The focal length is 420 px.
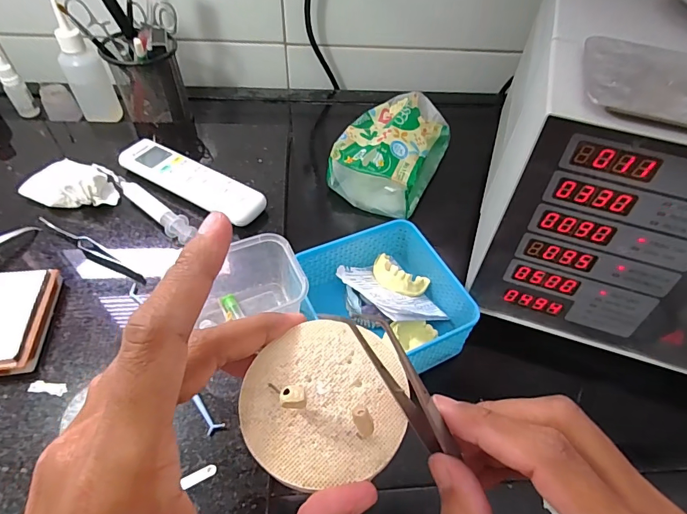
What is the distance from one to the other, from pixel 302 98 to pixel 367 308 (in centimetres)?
40.7

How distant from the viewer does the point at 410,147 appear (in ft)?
1.693

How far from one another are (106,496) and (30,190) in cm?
46.2

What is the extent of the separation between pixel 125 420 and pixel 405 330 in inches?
11.42

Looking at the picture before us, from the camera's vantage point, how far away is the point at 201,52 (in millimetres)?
647

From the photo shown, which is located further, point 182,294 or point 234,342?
point 234,342

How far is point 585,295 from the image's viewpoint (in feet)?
1.134

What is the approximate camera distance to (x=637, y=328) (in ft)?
1.135

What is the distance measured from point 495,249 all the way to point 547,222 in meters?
0.044

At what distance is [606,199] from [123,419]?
0.317 meters

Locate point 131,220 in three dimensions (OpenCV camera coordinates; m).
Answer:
(-0.224, -0.038, 0.459)

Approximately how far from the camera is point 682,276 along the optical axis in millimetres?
308

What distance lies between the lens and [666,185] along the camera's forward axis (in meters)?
0.275

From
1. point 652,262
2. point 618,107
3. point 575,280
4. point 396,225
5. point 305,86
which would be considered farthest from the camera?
point 305,86

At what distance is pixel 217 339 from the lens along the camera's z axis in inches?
6.41

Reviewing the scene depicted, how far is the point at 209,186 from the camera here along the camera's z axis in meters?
0.474

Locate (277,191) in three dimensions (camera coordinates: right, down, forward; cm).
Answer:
(-7.5, -7.5, 49.3)

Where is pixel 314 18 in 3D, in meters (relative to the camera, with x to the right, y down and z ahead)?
(-0.039, -0.334, 0.603)

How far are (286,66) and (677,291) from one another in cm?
59.2

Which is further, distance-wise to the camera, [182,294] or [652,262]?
[652,262]

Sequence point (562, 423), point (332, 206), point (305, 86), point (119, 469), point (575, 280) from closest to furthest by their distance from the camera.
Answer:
point (119, 469)
point (562, 423)
point (575, 280)
point (332, 206)
point (305, 86)

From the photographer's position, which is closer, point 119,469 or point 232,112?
point 119,469

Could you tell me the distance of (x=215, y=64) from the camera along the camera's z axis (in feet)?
2.166
